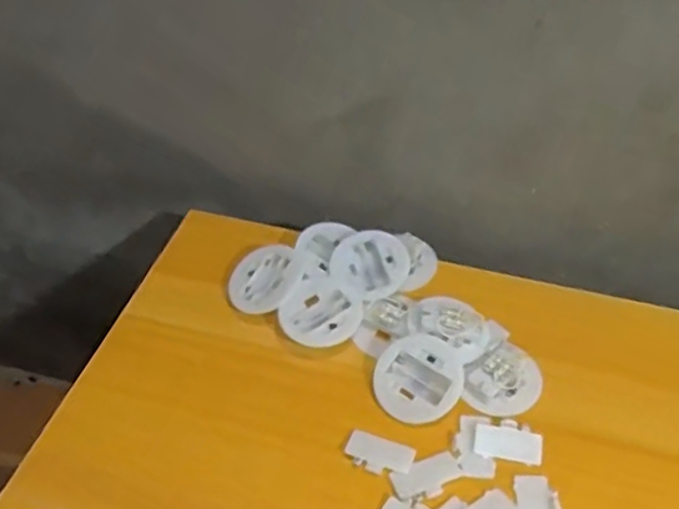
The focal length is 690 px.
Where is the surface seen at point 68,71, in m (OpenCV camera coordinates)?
(-0.286, -0.193, 0.738)

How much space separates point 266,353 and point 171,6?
0.337 m

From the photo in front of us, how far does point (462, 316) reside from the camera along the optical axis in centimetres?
55.7

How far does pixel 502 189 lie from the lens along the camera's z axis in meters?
0.627

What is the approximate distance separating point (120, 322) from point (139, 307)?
2.0cm

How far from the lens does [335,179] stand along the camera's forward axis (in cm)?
68.7

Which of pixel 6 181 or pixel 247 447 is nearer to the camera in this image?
pixel 247 447

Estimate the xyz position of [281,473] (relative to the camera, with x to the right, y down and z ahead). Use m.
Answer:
(-0.041, 0.154, 0.489)

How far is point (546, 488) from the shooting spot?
18.67 inches

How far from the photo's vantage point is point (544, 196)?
0.612m

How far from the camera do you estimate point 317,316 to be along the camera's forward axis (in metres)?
0.570

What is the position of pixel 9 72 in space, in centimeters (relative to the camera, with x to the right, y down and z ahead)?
(-34.5, -19.0, 73.2)

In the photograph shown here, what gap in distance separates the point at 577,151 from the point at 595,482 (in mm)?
260

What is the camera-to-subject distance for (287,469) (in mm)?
490

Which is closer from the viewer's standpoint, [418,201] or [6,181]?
[418,201]

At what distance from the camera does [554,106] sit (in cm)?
54.8

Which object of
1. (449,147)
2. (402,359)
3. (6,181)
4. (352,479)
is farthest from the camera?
(6,181)

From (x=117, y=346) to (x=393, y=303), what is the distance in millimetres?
226

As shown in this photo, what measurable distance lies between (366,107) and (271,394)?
26.3cm

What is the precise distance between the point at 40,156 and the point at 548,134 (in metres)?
0.571

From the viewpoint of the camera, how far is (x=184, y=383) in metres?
0.533

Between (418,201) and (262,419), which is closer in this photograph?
(262,419)

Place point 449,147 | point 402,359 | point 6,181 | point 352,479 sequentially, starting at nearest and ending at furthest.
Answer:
point 352,479
point 402,359
point 449,147
point 6,181
